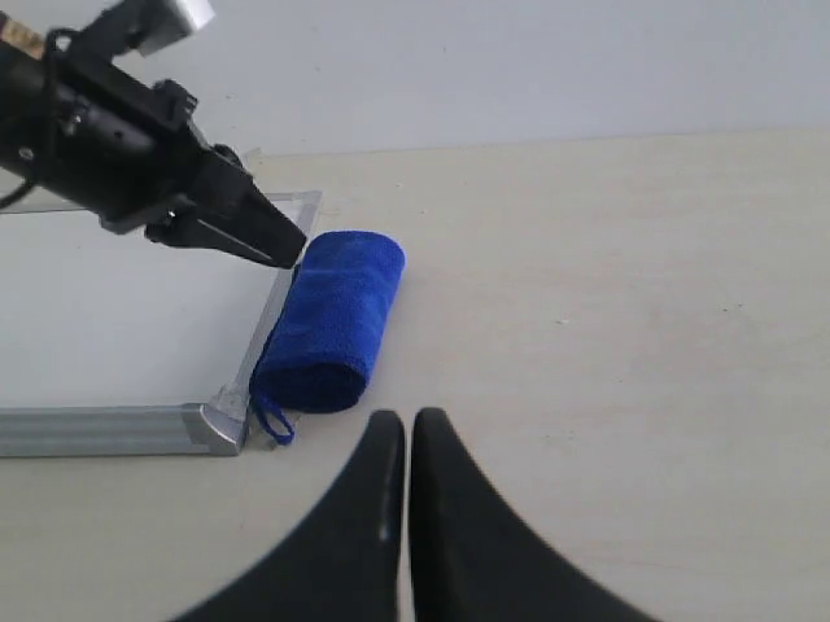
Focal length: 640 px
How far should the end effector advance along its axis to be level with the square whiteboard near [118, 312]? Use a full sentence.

The fingertips would come level with the square whiteboard near [118, 312] after a forward move of 33.2 centimeters.

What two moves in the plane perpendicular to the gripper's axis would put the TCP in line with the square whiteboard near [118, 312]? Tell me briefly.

Shift 21.0 centimeters left and 11.0 centimeters down.

